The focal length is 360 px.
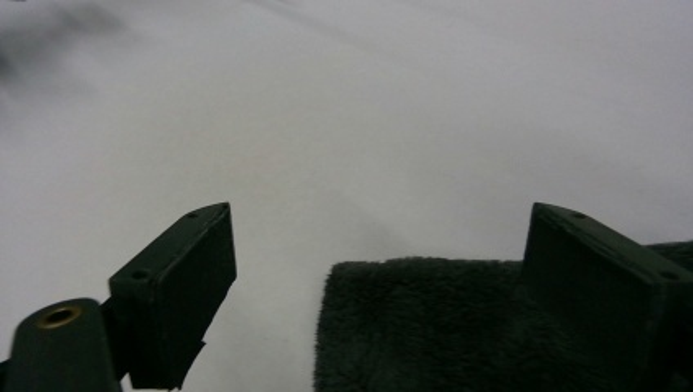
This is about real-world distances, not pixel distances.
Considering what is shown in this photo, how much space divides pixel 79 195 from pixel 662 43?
356 mm

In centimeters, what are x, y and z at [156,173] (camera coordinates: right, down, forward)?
(-11.3, -1.3, 21.0)

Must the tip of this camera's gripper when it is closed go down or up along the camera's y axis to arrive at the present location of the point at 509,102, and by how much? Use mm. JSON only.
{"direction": "up", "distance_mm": 59}

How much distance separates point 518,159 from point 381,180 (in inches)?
2.73

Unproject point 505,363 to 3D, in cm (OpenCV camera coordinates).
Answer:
(5.3, 5.5, 11.6)

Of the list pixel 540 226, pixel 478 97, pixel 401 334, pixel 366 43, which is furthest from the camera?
pixel 366 43

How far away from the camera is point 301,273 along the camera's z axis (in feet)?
0.53

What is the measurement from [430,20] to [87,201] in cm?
25.3

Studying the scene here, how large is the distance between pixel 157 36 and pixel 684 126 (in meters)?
0.36

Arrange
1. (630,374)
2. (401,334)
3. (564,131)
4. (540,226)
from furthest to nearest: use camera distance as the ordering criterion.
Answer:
(564,131)
(401,334)
(540,226)
(630,374)

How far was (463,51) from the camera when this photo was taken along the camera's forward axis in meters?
0.23

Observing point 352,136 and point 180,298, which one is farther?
point 352,136

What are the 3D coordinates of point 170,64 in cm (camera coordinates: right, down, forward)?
(-13.6, -10.2, 27.4)

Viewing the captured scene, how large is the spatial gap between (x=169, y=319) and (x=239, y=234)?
0.11m

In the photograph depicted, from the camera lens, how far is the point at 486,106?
200 mm

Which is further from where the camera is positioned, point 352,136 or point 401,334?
point 352,136

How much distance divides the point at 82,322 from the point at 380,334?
3.69 inches

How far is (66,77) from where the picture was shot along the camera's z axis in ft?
0.94

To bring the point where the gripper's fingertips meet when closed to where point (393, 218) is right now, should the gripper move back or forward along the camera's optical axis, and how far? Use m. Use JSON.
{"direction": "forward", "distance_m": 0.057}

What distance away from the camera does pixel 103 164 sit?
0.727 feet

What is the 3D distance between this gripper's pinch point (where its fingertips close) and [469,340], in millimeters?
55

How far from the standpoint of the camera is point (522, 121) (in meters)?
0.19

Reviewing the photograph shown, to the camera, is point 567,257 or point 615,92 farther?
point 615,92

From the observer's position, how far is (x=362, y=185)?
0.601 ft

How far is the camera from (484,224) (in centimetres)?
16.1

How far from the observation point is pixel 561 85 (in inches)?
7.92

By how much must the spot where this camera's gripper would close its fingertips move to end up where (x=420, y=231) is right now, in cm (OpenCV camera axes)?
(2.6, 1.0, 5.1)
